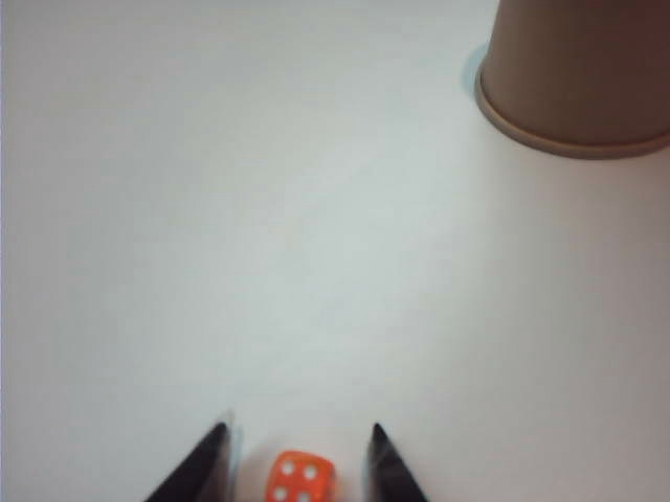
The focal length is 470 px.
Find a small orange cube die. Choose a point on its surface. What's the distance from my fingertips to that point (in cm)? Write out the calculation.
Where the fingertips would meet: pixel (297, 442), depth ≈ 9.5 cm
Small orange cube die: pixel (300, 476), depth ≈ 9.2 cm
Forward = object depth − fingertip depth = 9.2 − 9.5 = -0.3 cm
Right of the fingertips ≈ 0.1 cm
Down from the fingertips ≈ 0.5 cm
Distance = √(forward² + right² + down²) = √((-0.3)² + 0.1² + 0.5²) = 0.6 cm
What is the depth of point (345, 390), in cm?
11.3
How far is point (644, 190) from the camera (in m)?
0.136
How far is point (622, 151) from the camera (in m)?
0.142
